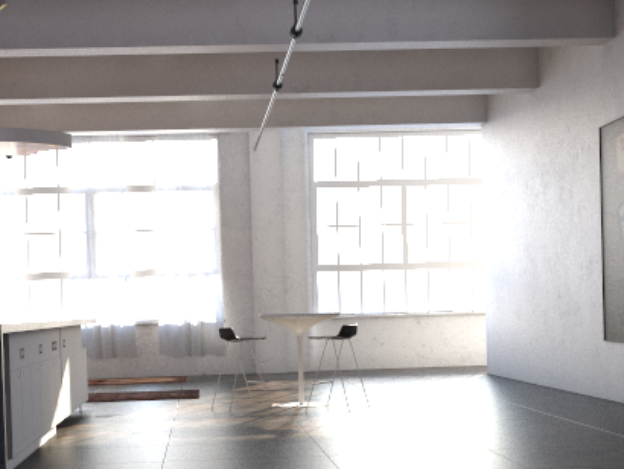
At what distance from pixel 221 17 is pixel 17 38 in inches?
74.6

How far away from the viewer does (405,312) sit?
21553 millimetres

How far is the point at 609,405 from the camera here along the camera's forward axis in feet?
41.3

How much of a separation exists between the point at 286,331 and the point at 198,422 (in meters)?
9.14

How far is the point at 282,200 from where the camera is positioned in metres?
21.2

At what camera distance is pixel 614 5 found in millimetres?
13051

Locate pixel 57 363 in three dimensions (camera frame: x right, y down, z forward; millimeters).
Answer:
(-2114, 1065, 11078)

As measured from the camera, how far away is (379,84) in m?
15.8

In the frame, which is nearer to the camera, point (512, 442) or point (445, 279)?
point (512, 442)

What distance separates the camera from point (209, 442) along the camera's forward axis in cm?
1015

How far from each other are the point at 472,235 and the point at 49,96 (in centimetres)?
852

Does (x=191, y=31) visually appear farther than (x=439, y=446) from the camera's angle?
Yes

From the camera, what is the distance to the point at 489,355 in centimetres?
1881

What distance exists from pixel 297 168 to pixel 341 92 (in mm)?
5615

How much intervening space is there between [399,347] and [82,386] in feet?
29.0

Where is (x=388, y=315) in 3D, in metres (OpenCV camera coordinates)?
(1.22, 1.30, 21.38)

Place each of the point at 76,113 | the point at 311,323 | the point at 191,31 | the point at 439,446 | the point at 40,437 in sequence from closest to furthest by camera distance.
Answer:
the point at 439,446 < the point at 40,437 < the point at 191,31 < the point at 311,323 < the point at 76,113

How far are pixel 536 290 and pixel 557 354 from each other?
3.81 ft

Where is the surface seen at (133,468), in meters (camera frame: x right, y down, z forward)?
(-1.15, 1.50, 8.57)

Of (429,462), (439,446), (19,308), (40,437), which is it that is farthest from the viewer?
(19,308)

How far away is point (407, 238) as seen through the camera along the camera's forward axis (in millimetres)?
21619

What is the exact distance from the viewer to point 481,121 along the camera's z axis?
1875cm

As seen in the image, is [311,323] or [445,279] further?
[445,279]
